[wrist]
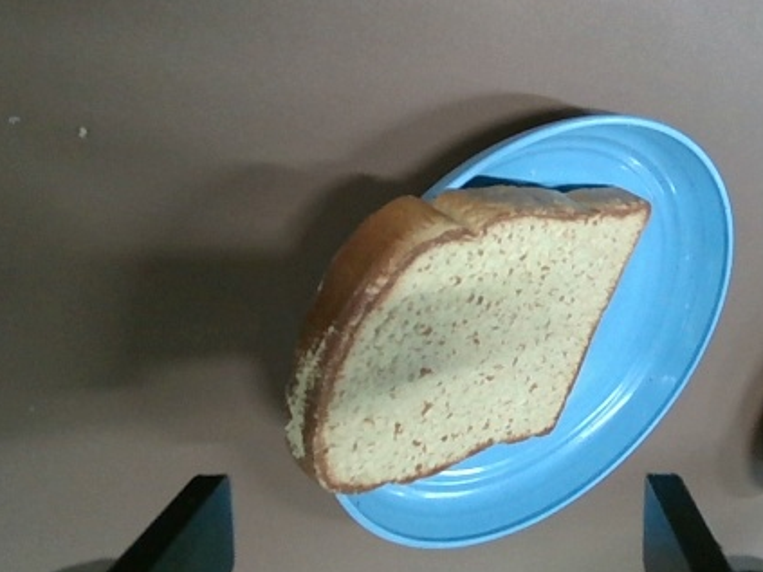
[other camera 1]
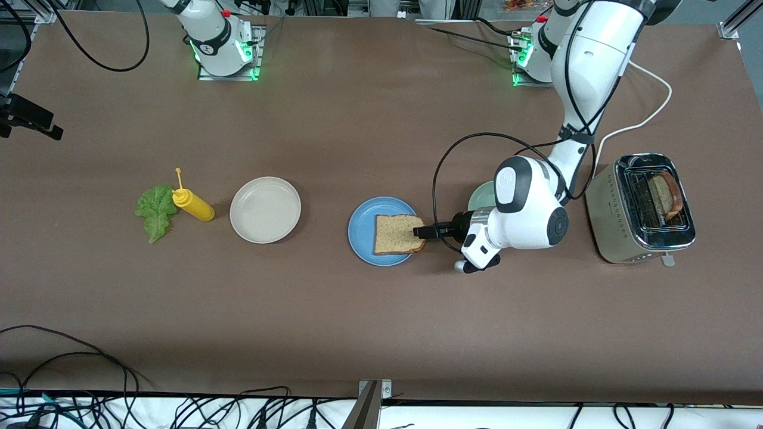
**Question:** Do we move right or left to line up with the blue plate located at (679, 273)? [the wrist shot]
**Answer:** Right

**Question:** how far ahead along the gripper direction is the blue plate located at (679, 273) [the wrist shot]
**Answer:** 0.170 meters

